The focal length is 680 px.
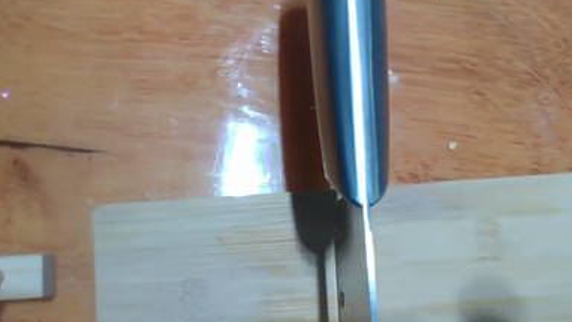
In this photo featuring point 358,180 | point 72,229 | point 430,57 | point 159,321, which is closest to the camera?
point 358,180

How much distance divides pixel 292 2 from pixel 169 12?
60 mm

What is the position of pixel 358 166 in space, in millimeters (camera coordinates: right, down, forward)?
(19, 2, 184)

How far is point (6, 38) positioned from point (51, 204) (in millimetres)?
84

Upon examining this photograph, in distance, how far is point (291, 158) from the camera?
32.3cm

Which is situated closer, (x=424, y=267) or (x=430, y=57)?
(x=424, y=267)

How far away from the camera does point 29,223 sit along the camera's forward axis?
0.311 meters

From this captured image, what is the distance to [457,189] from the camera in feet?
1.007

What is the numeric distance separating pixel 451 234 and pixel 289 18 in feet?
0.419

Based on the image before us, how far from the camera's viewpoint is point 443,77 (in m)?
0.333

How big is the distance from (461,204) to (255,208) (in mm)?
92

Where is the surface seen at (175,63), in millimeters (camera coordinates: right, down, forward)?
(-53, -47, 327)

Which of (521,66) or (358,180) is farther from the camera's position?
(521,66)

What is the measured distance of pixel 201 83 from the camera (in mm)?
326

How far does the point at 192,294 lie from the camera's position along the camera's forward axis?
293 mm

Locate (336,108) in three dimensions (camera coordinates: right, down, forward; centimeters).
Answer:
(1.3, -1.4, 18.5)

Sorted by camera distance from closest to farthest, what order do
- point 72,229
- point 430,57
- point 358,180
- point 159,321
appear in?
point 358,180, point 159,321, point 72,229, point 430,57

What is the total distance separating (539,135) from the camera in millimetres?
331

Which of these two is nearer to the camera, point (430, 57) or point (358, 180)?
point (358, 180)

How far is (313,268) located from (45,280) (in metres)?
0.120

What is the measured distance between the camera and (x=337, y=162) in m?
0.186

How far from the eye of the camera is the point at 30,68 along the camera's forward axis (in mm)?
323

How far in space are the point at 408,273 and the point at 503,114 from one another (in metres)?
0.093
